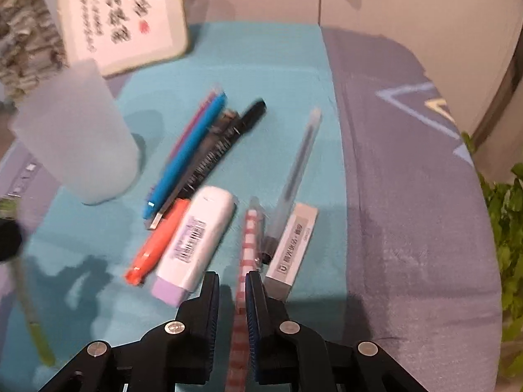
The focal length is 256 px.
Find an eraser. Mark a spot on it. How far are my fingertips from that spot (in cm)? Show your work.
Where the fingertips would meet: pixel (235, 283), depth ≈ 12.9 cm
Eraser: pixel (292, 249), depth ≈ 14.4 cm
Ahead = object depth - fingertip depth = 14.4 - 12.9 = 1.5 cm
Right of the fingertips ≈ 3.3 cm
Down from the fingertips ≈ -1.5 cm
Straight-line distance = √(ahead² + right² + down²) = √(1.5² + 3.3² + (-1.5)²) = 3.9 cm
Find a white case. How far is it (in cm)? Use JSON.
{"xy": [196, 241], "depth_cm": 14.5}
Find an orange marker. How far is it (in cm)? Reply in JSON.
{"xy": [153, 249], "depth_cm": 15.4}
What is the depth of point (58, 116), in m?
0.120
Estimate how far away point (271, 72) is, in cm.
25.7
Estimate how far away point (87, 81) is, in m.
0.123
